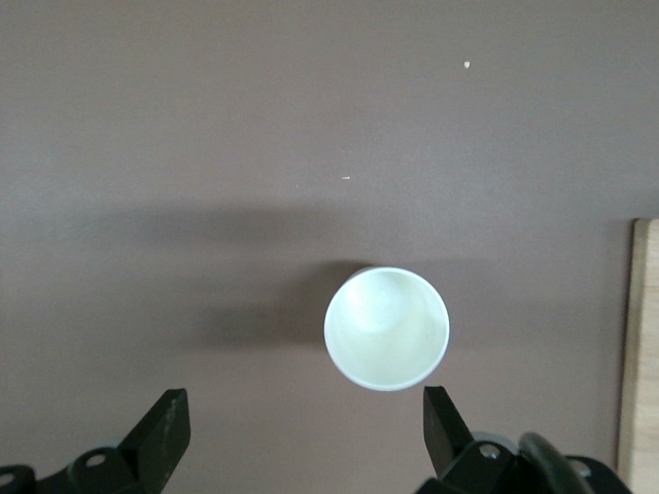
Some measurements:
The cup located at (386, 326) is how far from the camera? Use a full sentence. From the lens, the cup located at (386, 326) is about 0.316 metres away.
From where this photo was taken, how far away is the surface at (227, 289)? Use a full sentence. In this image, the depth of the surface at (227, 289) is roughly 0.325 metres.
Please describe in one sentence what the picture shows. A round white cup stands on a plain grey surface in front of two black gripper fingers, with the edge of a light wooden object visible at the right.
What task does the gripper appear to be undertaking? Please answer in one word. Grasping
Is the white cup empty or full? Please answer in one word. Empty
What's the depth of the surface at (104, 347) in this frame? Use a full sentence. In this image, the depth of the surface at (104, 347) is roughly 0.333 metres.
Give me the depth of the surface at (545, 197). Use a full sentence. The surface at (545, 197) lies at roughly 0.312 metres from the camera.
